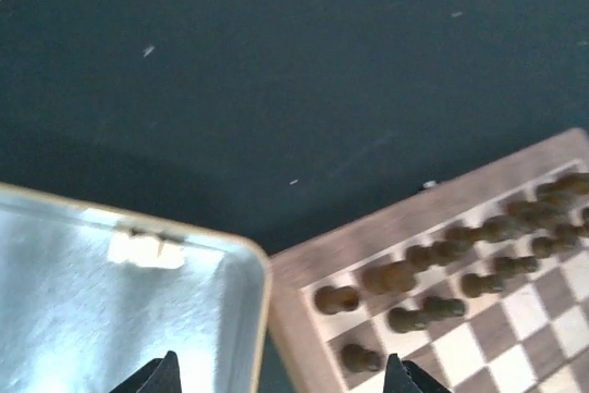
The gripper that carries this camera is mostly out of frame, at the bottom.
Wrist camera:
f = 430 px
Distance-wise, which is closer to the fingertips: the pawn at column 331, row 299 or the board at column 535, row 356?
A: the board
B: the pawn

B

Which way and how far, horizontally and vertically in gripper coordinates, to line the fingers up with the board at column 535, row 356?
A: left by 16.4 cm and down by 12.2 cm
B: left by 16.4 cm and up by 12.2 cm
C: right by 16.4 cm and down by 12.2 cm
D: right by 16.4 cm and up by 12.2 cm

C

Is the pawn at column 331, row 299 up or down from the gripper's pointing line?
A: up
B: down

B

